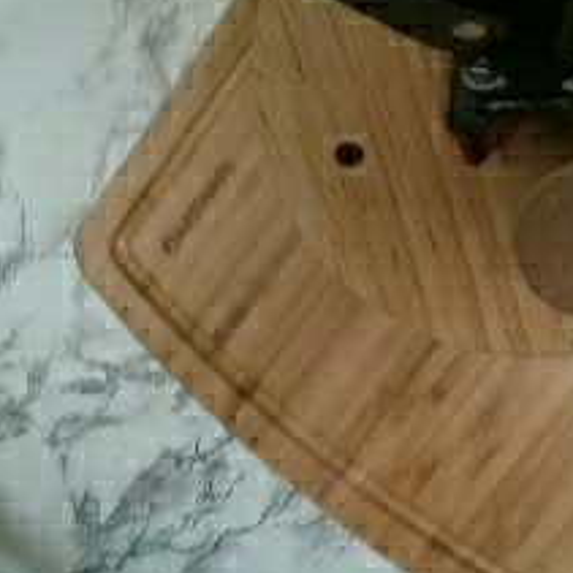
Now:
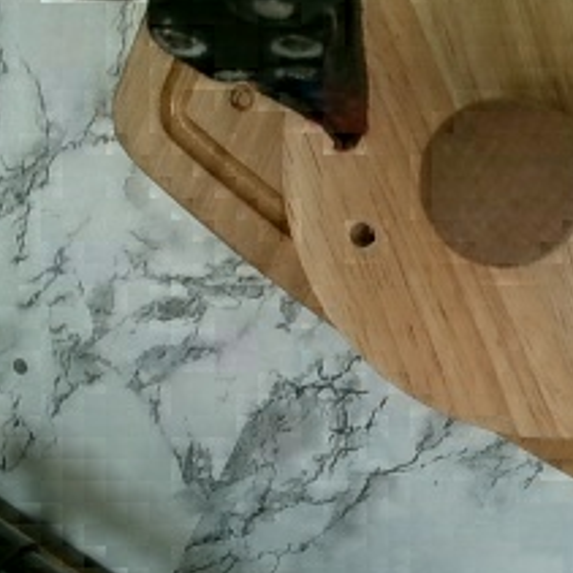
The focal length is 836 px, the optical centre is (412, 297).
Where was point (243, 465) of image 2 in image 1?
[124, 515]
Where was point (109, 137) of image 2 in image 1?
[69, 253]
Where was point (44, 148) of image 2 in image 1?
[17, 253]
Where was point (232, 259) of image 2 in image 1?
[144, 354]
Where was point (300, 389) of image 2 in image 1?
[179, 459]
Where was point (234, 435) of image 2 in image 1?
[122, 490]
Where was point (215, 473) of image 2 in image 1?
[101, 519]
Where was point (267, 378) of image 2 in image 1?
[155, 448]
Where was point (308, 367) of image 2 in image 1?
[188, 443]
